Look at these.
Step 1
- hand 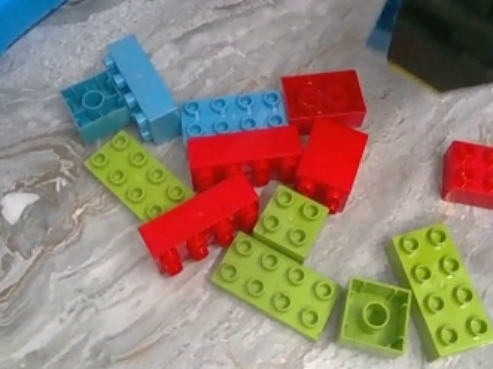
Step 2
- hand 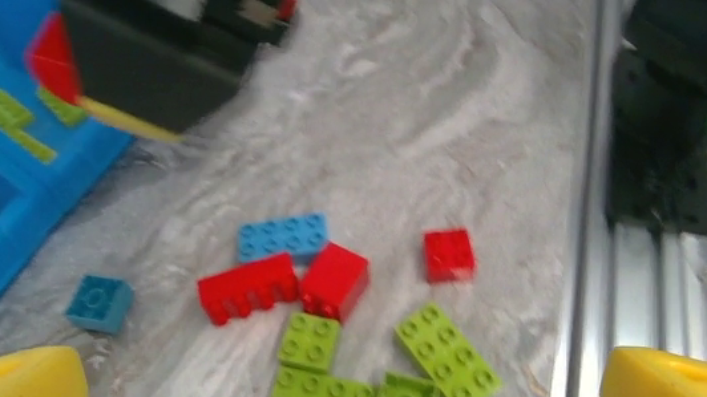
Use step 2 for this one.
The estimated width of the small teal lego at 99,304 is 3.9cm.
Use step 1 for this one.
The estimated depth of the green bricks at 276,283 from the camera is 31.0cm.
